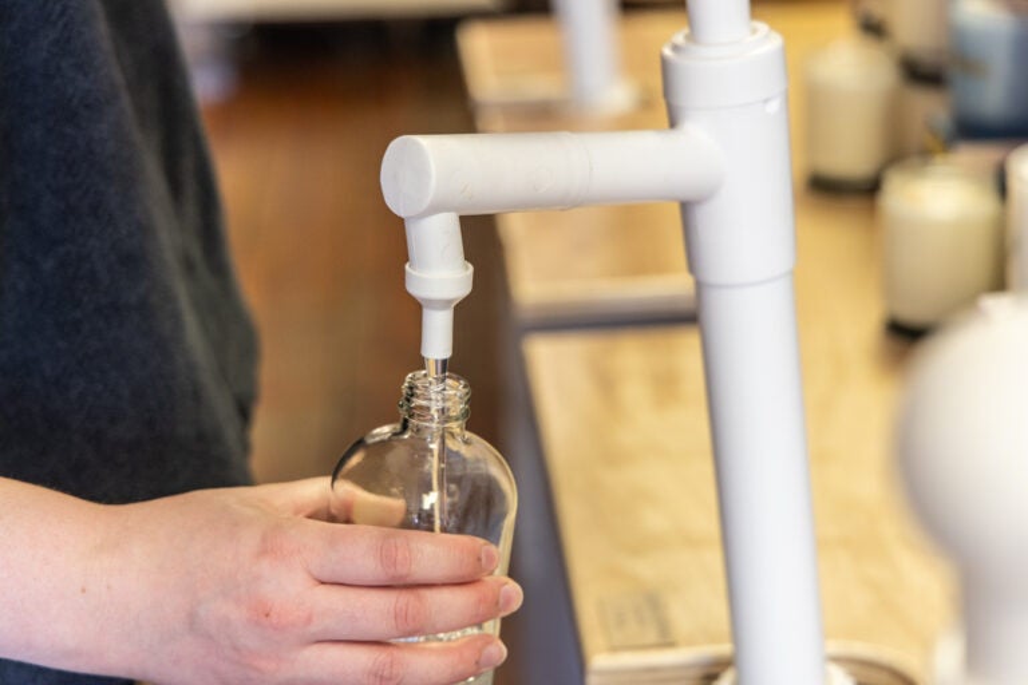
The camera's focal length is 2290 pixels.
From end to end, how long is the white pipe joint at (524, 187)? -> 4.6 in
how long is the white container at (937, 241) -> 4.5 in
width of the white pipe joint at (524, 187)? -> 1.2 in
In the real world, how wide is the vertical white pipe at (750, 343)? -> 1.4 in
